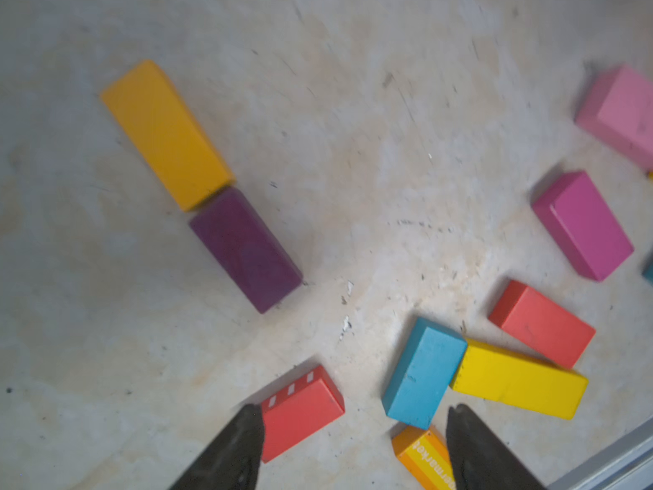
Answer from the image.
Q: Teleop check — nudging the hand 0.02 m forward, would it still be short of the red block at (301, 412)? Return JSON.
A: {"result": true}
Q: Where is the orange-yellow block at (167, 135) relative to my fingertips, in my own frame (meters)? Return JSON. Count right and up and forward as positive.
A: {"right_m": -0.084, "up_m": 0.073, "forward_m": 0.079}
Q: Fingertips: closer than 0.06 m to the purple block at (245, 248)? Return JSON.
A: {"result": false}
